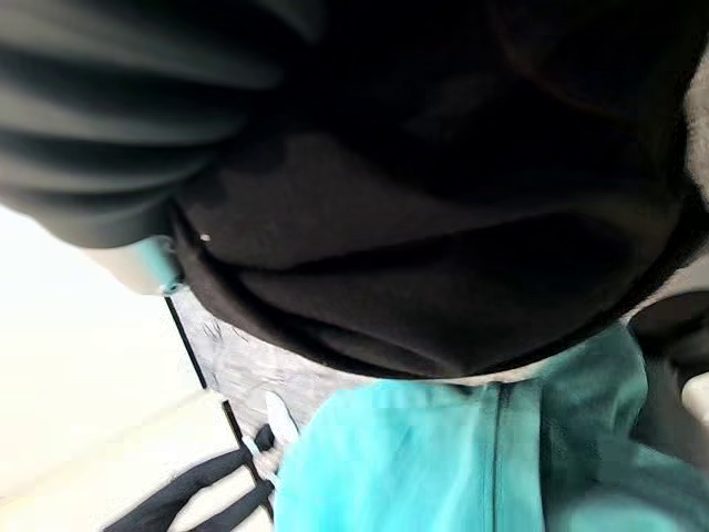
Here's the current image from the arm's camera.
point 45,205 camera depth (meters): 0.061
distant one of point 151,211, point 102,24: point 151,211
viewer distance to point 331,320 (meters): 0.078
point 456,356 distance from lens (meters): 0.083
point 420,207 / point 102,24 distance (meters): 0.060
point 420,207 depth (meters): 0.075
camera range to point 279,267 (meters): 0.075
